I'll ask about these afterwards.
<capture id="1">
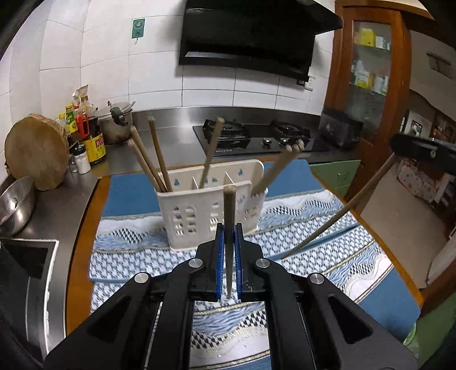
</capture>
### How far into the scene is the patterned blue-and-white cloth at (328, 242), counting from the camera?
about 0.35 m

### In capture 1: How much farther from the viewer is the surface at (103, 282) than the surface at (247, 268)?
about 0.15 m

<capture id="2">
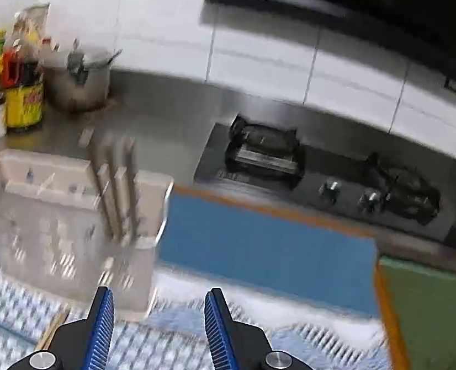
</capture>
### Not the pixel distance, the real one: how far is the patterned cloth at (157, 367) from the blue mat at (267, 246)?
about 0.25 m

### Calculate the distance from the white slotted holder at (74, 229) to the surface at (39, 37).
about 0.99 m

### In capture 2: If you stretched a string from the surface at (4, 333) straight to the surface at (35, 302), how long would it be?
about 0.05 m

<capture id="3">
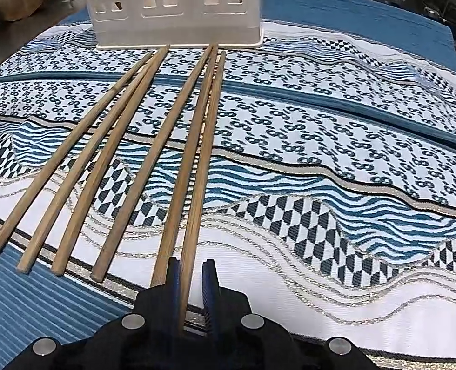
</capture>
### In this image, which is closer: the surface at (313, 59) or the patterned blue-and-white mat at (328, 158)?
the patterned blue-and-white mat at (328, 158)

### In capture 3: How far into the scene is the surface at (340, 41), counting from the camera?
about 0.28 m

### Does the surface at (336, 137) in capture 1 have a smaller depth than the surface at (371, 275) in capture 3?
no

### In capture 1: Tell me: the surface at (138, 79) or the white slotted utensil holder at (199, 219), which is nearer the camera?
the white slotted utensil holder at (199, 219)

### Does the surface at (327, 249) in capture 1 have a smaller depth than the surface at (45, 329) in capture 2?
no

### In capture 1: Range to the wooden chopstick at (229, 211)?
about 0.10 m

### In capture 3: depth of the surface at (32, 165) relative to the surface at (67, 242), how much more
about 0.04 m

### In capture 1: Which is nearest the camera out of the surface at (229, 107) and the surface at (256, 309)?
the surface at (256, 309)

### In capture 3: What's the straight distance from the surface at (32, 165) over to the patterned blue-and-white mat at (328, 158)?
about 0.21 m

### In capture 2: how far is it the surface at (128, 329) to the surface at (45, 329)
about 0.09 m

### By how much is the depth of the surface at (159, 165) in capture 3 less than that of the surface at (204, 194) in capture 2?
0.45 m

